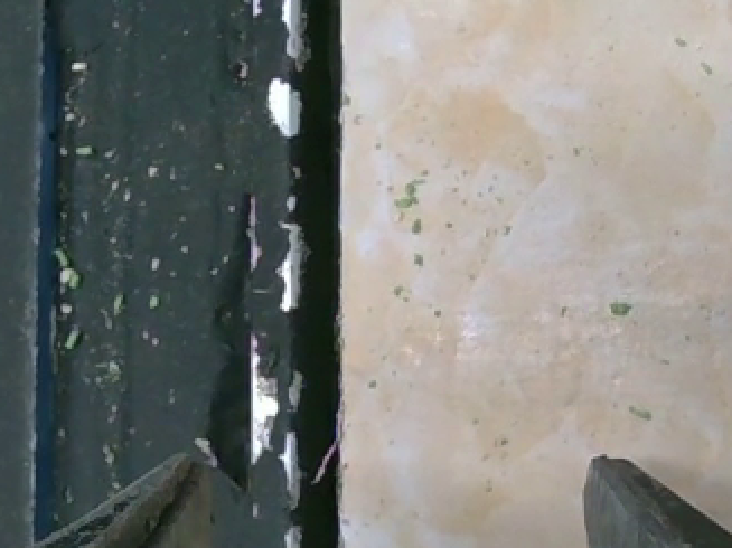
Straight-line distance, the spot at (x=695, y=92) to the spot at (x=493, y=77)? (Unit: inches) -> 1.4 in
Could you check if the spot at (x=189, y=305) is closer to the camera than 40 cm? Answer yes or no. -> yes
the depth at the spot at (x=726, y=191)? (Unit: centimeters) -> 15.2 cm
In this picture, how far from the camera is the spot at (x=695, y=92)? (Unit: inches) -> 6.2 in
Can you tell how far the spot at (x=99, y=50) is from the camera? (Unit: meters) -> 0.215 m
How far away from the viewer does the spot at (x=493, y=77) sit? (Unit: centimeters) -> 17.3 cm
